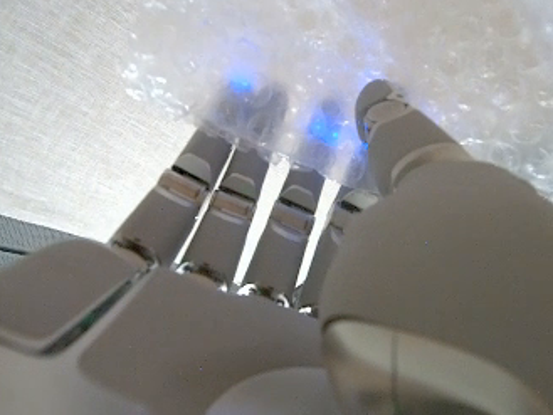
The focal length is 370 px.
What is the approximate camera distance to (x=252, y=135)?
139 mm

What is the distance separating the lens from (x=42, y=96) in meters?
0.578

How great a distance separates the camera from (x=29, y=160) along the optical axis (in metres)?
0.649

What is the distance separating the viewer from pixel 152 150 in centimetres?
69.3

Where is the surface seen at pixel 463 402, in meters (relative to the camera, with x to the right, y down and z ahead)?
(0.023, 0.023, 0.046)

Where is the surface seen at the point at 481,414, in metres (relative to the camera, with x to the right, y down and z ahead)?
(0.026, 0.024, 0.046)

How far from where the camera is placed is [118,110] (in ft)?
2.034

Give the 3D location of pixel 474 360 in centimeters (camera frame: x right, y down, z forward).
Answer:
(2.5, 1.8, 4.6)

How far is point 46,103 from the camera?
586mm

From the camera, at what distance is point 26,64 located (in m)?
0.540

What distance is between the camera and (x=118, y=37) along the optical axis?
1.772 feet

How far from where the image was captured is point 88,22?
1.703 ft
